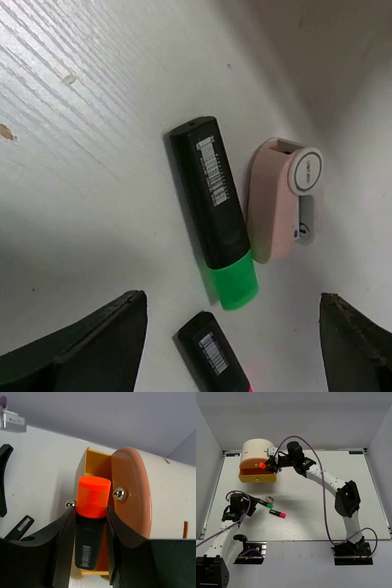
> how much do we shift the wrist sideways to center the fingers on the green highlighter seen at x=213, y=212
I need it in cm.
left: 1.1 cm
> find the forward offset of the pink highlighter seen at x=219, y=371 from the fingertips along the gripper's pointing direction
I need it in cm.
roughly 2.4 cm
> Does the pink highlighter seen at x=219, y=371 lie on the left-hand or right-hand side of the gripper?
left
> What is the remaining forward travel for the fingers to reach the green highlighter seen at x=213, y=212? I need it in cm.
roughly 6.2 cm
